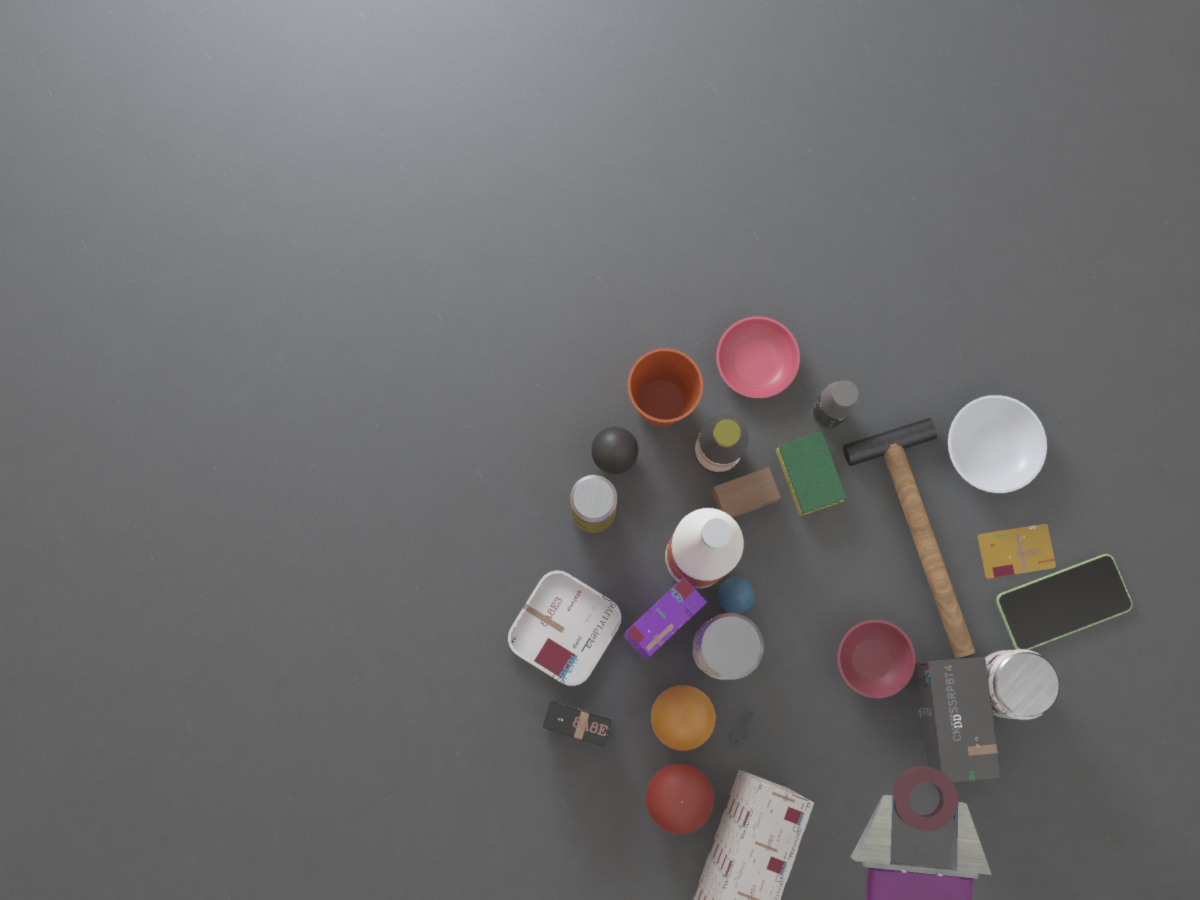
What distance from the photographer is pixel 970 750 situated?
1.70m

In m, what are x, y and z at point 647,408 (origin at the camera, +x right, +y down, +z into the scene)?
(0.058, -0.050, 1.837)

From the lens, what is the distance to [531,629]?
1797mm

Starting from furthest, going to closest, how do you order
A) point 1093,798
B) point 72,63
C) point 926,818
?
point 72,63 → point 1093,798 → point 926,818

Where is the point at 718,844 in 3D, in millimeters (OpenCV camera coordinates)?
(134, 445, 1704)

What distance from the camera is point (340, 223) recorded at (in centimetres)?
187.5

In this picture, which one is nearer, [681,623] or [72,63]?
[681,623]

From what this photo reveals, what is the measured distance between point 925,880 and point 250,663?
0.83 metres

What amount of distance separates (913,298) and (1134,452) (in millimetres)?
325

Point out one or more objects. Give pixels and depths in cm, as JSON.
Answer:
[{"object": "bottle", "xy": [704, 547], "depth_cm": 155.3}, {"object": "box", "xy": [664, 618], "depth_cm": 162.2}]

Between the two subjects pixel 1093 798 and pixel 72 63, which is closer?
pixel 1093 798

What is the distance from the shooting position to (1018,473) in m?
1.82

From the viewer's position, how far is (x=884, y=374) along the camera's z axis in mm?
1848

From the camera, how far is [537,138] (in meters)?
1.89

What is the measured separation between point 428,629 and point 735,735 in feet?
1.26

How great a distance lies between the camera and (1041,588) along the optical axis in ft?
5.91

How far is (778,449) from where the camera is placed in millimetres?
1810

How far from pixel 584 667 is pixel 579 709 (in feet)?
0.17
